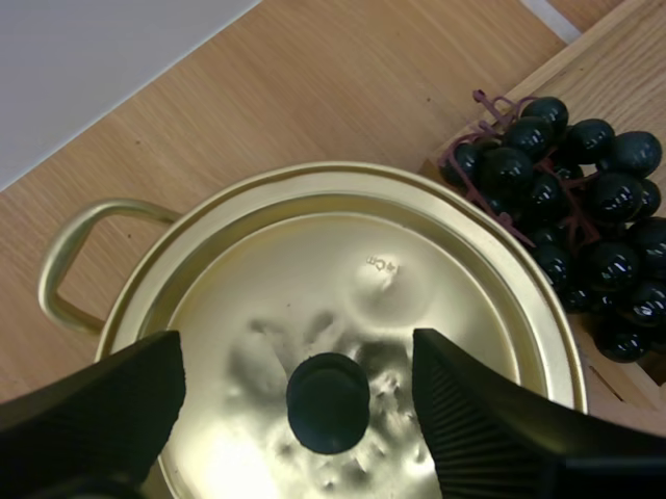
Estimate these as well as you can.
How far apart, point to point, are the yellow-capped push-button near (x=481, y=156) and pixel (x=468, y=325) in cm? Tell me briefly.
I don't see any yellow-capped push-button in this image.
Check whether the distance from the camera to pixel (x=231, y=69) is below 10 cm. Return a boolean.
false
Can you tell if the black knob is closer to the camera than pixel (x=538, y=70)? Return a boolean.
true
